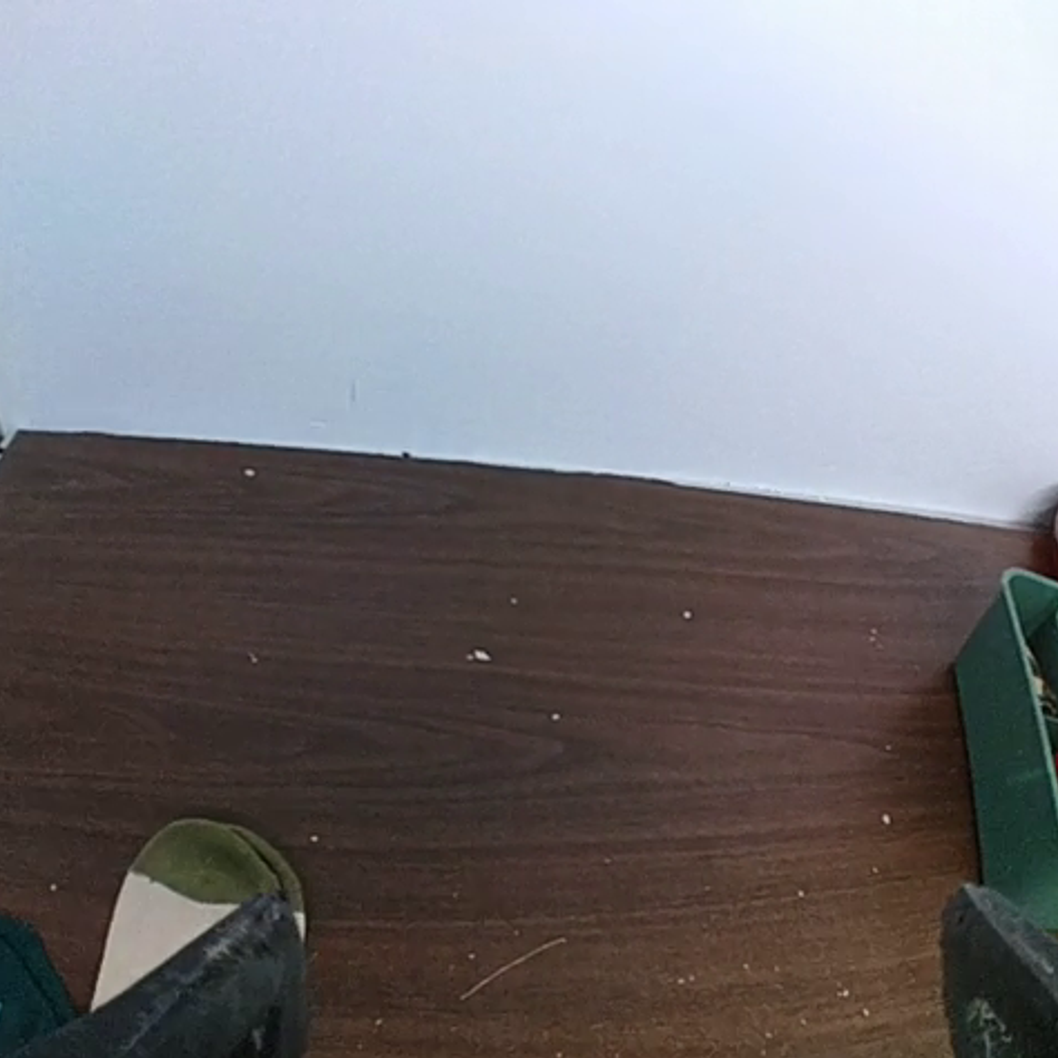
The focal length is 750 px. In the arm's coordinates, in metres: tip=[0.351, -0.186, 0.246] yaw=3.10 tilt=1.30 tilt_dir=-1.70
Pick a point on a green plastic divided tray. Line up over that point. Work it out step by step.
Green plastic divided tray: at (1034, 864)
Where the gripper would land: below the image
Error right in the image ≈ 0.270 m
Error up in the image ≈ 0.107 m
Image right, in the arm's axes = (cos(yaw), sin(yaw)) = (cos(3.10), sin(3.10)) = (-0.999, 0.042)
Image up, in the arm's axes = (-sin(yaw), cos(yaw)) = (-0.042, -0.999)
Move = error right × image right + error up × image up = 0.270 × (-0.999, 0.042) + 0.107 × (-0.042, -0.999) = (-0.274, -0.096) m
New position = tip + move = (0.351, -0.186) + (-0.274, -0.096) = (0.077, -0.282) m
Length of the move = √((-0.274)² + (-0.096)²) = 0.290 m
Already lined up (within 0.02 m)? 0.290 ≥ 0.02, so no
